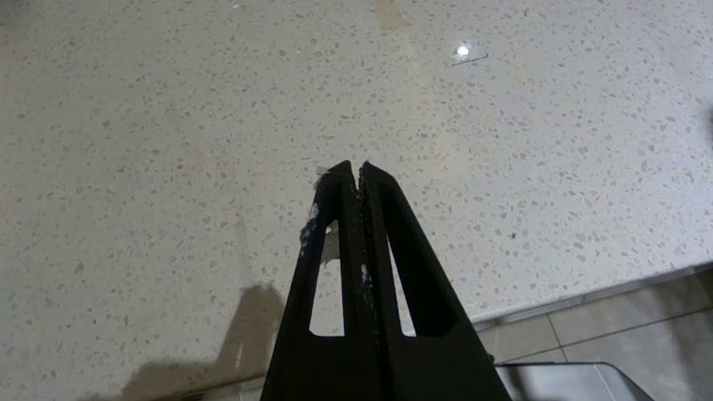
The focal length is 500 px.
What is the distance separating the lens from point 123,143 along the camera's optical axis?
28.3 centimetres

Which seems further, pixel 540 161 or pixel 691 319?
pixel 691 319

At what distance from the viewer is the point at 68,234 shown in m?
0.257

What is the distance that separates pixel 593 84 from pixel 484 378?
0.948ft

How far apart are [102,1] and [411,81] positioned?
0.218 metres

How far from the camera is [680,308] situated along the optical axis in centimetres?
117.9

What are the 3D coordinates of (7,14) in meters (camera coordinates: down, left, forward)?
(-0.128, 0.239, 0.320)

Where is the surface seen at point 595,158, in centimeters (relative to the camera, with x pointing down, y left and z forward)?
(-2.4, -13.5, 29.7)

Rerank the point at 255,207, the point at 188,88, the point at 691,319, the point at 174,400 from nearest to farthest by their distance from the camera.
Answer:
1. the point at 174,400
2. the point at 255,207
3. the point at 188,88
4. the point at 691,319

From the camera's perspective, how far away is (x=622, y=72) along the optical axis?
32.6cm

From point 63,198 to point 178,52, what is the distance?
0.116m

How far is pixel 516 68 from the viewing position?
0.323 m

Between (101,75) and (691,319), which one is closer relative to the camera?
(101,75)

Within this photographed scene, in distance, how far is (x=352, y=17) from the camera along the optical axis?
334 millimetres

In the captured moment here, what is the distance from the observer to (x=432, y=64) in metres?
0.320

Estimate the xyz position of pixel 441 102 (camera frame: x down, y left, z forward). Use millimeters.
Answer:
(-59, -50, 307)

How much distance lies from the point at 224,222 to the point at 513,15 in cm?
23.3

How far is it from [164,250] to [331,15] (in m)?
0.188

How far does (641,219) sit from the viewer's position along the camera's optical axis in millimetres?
282

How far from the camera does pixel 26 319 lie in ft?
0.775

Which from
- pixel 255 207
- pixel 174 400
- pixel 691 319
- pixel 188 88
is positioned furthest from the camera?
pixel 691 319

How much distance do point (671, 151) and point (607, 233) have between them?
0.071 m

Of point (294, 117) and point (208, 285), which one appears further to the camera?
point (294, 117)
